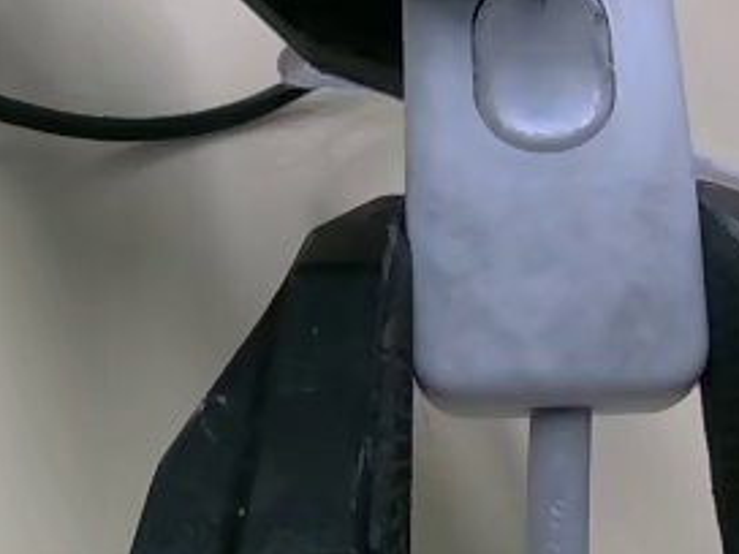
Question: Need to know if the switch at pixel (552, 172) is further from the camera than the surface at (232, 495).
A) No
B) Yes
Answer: B

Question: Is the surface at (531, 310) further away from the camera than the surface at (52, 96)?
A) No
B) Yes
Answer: A

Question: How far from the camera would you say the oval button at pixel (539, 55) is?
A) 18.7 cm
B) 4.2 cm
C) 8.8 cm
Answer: C

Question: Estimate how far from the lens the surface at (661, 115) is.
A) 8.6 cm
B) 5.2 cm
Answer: A

